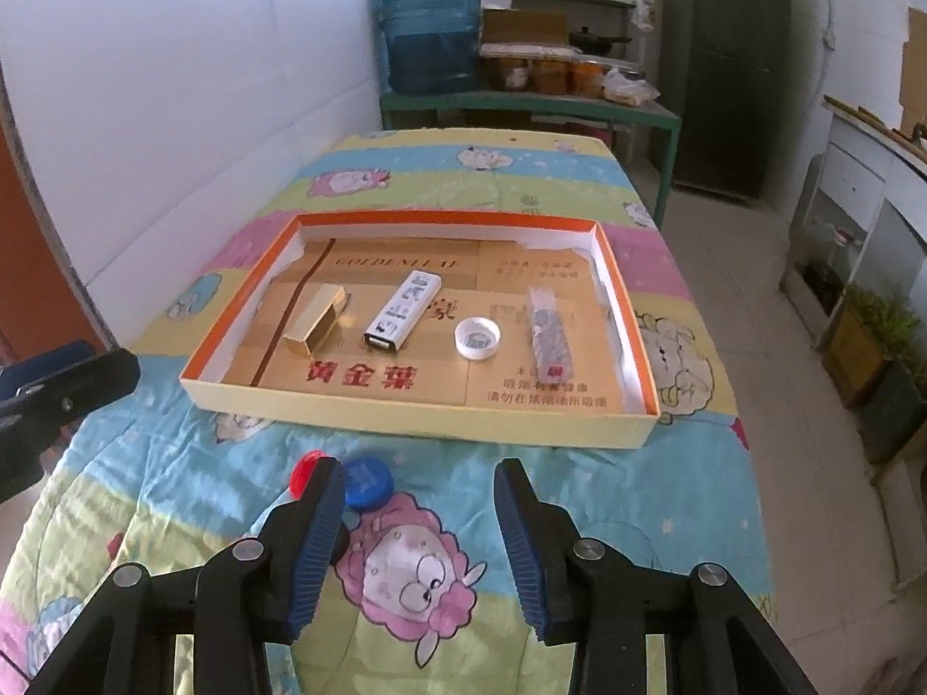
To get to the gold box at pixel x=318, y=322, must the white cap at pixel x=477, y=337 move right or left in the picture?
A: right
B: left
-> B
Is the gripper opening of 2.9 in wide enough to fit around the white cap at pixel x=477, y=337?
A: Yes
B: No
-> A
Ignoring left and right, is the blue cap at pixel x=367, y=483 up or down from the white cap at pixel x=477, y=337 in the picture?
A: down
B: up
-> A
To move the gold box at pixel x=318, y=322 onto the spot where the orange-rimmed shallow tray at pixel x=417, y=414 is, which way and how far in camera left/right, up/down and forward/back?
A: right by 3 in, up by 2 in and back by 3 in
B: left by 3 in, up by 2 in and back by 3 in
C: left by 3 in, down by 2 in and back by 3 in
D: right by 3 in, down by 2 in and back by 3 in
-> D
